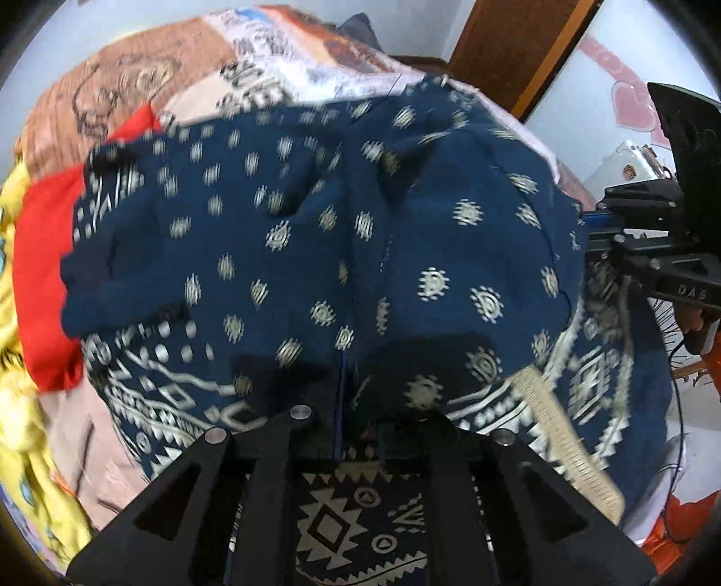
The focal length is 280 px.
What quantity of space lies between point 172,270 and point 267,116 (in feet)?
0.405

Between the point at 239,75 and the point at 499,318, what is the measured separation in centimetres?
37.7

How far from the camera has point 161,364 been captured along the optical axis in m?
0.122

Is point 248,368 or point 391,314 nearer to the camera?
point 391,314

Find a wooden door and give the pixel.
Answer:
(518, 49)

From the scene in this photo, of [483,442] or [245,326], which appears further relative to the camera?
[245,326]

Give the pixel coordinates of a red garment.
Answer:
[40,270]

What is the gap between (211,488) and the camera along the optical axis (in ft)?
0.149

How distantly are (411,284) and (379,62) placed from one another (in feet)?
1.762

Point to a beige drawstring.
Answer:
(563, 437)

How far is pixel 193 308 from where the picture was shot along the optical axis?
121mm

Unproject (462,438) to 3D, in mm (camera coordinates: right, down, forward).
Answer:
(30, 43, 69)

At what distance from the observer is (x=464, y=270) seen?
0.088 m

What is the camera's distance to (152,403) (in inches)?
4.44

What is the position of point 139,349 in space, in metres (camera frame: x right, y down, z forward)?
(-0.132, 0.035, 0.123)

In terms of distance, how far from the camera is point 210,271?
0.124 m

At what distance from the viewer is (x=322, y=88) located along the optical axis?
23.2 centimetres

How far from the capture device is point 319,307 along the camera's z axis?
0.115 meters

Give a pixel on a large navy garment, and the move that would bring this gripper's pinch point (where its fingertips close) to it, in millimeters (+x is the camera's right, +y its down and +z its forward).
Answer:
[405,252], offset (15, -48, -39)

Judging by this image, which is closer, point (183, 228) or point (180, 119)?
point (183, 228)

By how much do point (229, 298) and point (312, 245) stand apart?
0.046 metres
